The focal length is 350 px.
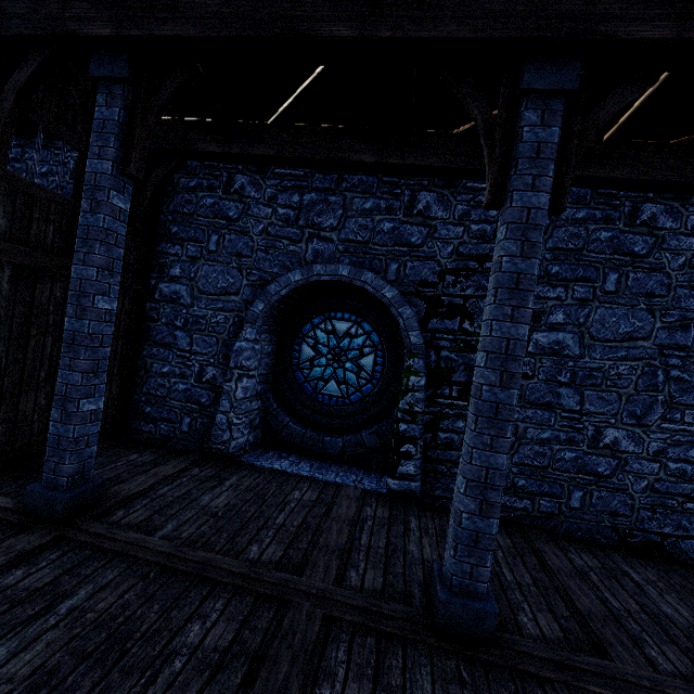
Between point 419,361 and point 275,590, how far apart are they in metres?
3.82

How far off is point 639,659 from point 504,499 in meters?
2.60

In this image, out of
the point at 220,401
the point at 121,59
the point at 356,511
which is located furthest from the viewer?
the point at 220,401

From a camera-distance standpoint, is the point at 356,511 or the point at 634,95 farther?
the point at 356,511

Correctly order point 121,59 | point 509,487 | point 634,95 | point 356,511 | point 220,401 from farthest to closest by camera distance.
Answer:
point 220,401
point 509,487
point 356,511
point 121,59
point 634,95

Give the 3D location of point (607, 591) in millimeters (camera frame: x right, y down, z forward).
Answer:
(3226, 3025, 4293)

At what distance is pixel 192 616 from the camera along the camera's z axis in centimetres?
304

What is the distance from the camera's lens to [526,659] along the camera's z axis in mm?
3078

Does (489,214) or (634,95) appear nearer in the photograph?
(634,95)

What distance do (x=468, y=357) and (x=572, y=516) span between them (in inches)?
120

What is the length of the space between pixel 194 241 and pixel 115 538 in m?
5.16

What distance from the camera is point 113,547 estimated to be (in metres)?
3.71

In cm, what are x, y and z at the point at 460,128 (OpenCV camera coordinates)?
(169, -325, 516)

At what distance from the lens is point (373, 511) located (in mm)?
5453

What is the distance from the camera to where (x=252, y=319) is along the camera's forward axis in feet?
21.4

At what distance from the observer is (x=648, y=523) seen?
5.48 m

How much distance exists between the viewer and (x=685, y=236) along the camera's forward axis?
545 centimetres

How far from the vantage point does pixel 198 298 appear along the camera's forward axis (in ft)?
22.3

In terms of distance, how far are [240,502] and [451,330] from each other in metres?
4.34

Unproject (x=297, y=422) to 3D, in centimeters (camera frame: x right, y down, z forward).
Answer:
(-107, 163, 751)

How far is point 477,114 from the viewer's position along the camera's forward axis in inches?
135

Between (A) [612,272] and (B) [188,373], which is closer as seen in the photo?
(A) [612,272]

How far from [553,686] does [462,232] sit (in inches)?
226
